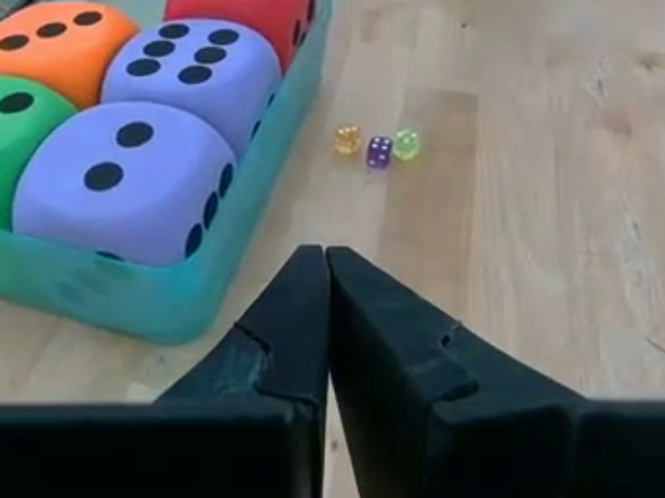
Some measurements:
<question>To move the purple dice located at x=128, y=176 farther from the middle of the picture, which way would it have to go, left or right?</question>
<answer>left</answer>
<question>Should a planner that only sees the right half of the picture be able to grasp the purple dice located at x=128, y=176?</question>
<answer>no</answer>
